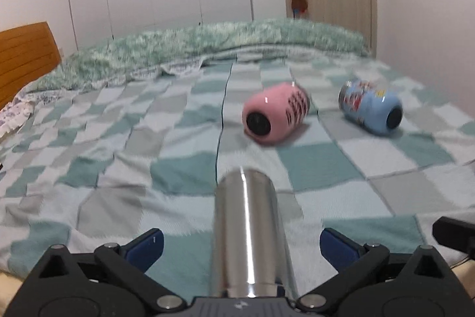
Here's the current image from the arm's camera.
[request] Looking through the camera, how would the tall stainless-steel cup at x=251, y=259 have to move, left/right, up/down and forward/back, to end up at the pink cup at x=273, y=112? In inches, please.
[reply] Right: 1.5 inches, then up: 5.6 inches, then forward: 7.6 inches.
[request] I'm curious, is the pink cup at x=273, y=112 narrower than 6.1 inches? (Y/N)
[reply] Y.
